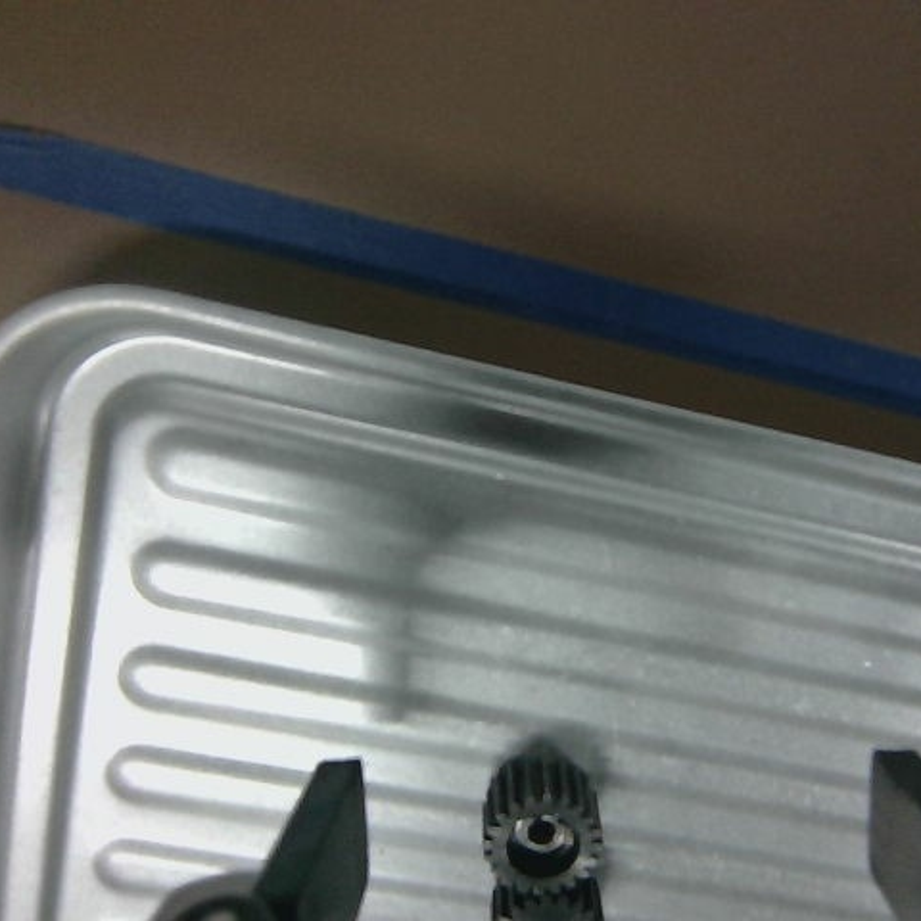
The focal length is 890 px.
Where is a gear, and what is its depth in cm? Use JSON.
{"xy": [540, 810], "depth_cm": 15.7}
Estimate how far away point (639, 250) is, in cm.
14.8
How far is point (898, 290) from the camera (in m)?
0.152
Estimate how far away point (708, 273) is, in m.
0.150
